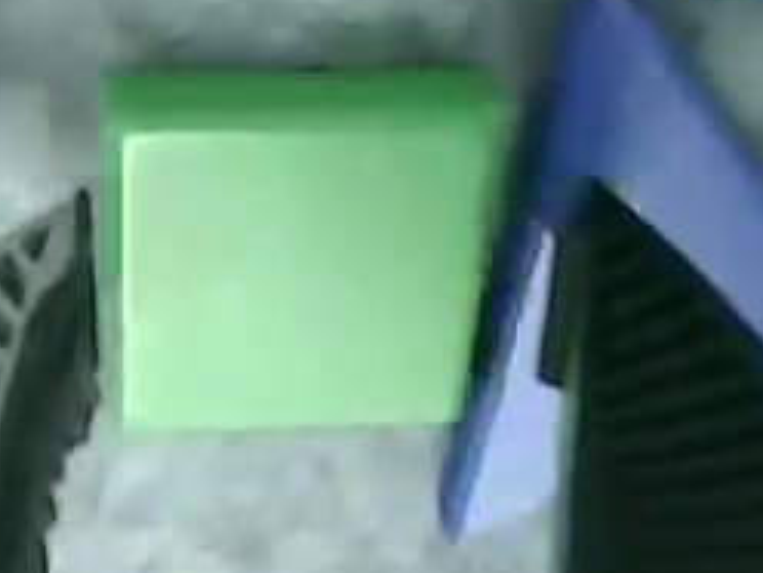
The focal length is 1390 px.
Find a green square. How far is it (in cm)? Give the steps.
Position in the image: (296, 217)
Endpoints: (103, 251), (484, 251)
Apparent size = 484 − 103 = 381 px
Actual size ≈ 3.4 cm
Depth = focal length × actual size ÷ apparent size = 1390 × 3.4 ÷ 381 = 12.4 cm
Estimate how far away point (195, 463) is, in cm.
14.8
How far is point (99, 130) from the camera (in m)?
0.127
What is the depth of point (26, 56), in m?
0.123
